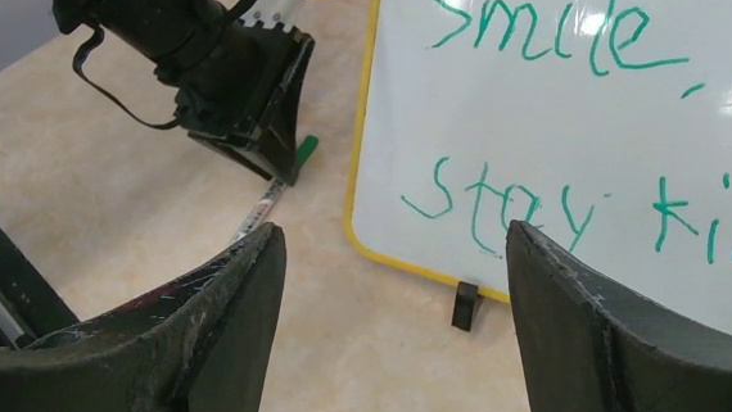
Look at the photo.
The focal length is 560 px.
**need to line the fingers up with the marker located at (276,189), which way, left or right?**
left

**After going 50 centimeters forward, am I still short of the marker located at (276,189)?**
no

